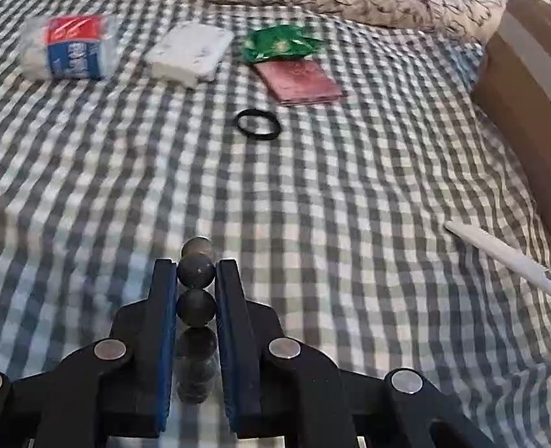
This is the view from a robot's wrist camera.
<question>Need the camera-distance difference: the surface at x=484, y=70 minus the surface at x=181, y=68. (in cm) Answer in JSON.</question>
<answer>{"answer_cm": 7.0}</answer>
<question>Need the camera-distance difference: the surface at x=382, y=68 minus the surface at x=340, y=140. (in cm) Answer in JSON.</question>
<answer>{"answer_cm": 9.2}</answer>
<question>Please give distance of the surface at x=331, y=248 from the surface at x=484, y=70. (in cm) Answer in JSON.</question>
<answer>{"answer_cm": 31.1}</answer>
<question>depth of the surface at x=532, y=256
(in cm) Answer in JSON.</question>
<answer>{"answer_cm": 29.9}</answer>
